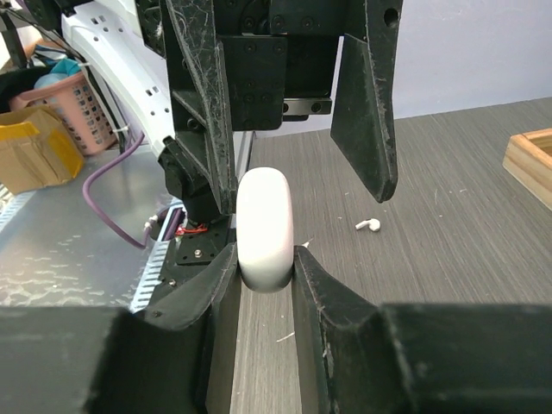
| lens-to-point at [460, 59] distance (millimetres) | 647 |
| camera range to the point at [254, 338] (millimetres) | 374 |
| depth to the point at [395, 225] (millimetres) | 463 |
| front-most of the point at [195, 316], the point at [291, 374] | point at [195, 316] |
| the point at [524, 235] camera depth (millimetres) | 410 |
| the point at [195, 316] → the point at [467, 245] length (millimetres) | 430 |
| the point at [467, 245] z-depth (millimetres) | 416 |
